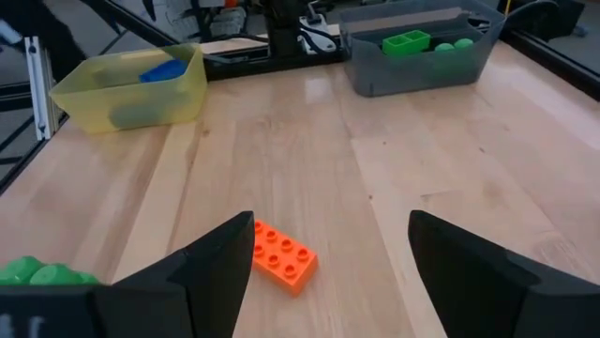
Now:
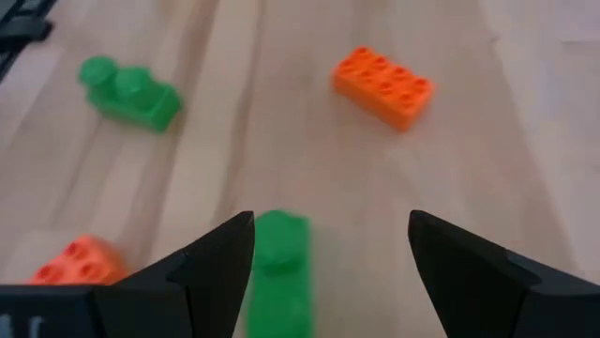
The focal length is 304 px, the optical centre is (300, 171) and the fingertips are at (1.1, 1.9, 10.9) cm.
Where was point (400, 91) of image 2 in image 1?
[286, 262]
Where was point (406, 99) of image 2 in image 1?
[291, 269]
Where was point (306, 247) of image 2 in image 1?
out of view
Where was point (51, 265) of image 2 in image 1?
out of view
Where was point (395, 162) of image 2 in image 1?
[287, 327]
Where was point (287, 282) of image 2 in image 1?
out of view
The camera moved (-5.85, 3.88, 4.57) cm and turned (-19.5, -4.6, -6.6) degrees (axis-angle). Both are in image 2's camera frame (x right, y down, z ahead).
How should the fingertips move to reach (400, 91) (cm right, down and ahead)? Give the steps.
Same point in image 1: (286, 262)
Lens distortion: small
Corrected for the turn = (286, 262) rotated by (19.5, 4.6, 6.6) degrees = (307, 155)
Disparity in x = 307 - 400 = -93 px
Pixels from centre = 307 - 300 = 7 px
Depth = (focal length * move right - pixels from centre * move ahead) / disparity = (304 * (-5.85) - 7 * 4.57) / (-93) = (-1778.4 - 31.99) / (-93) = -1810.39 / (-93) = 19.5 cm
Right of the camera = (x - centre x) * depth / focal length = (400 - 300) * 19.5 / 304 = 6.4 cm
Down from the camera = (y - centre y) * depth / focal length = (91 - 171) * 19.5 / 304 = -5.1 cm
Offset = (right, down, depth) - fingertips = (6.4, -5.1, 19.5) - (1.1, 1.9, 10.9) = (5.3, -7.0, 8.6) cm
Between the fingers? no
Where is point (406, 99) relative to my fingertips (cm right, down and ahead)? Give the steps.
Same point in image 1: (291, 269)
Lens distortion: small
Corrected for the turn = (291, 269) rotated by (19.5, 4.6, 6.6) degrees = (311, 162)
Disparity in x = 311 - 406 = -95 px
Pixels from centre = 311 - 300 = 11 px
Depth = (focal length * move right - pixels from centre * move ahead) / disparity = (304 * (-5.85) - 11 * 4.57) / (-95) = (-1778.4 - 50.27) / (-95) = -1828.67 / (-95) = 19.2 cm
Right of the camera = (x - centre x) * depth / focal length = (406 - 300) * 19.2 / 304 = 6.7 cm
Down from the camera = (y - centre y) * depth / focal length = (99 - 171) * 19.2 / 304 = -4.5 cm
Offset = (right, down, depth) - fingertips = (6.7, -4.5, 19.2) - (1.1, 1.9, 10.9) = (5.6, -6.4, 8.3) cm
Between the fingers? no
